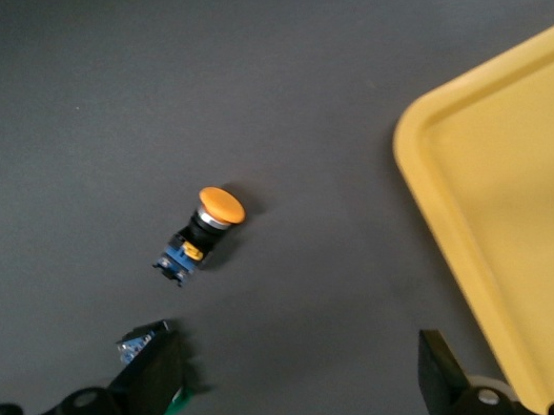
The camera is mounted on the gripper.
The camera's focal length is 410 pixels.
The longest measurement of the yellow button @ <223, 207> is around 1.6 inches.
The distance from the camera to the yellow button @ <223, 207> is 12.5 inches.
